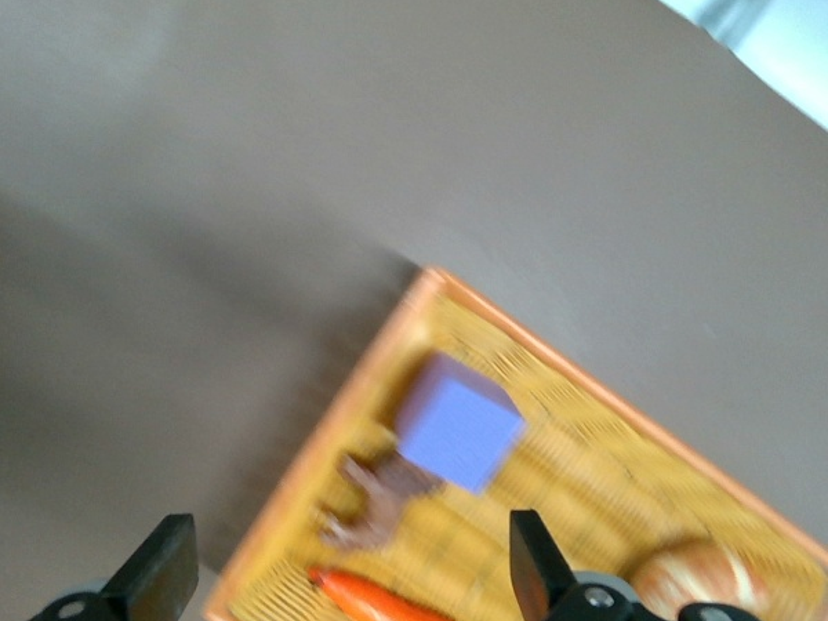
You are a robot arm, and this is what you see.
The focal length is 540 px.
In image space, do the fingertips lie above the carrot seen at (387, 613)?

Yes

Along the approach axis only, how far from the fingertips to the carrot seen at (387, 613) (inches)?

8.6 in

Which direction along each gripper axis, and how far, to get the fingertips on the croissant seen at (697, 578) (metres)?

0.240 m right, 0.152 m down, 0.207 m forward

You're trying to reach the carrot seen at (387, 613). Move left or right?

Right

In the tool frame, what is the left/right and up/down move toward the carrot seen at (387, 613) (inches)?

0.4 in right, 7.3 in down

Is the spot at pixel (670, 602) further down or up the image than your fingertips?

Down

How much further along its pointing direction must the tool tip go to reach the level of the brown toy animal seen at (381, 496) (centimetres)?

20.7 cm

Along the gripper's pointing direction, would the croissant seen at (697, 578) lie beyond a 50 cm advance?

No

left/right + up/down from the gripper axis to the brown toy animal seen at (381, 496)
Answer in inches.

0.3 in right, 3.4 in down

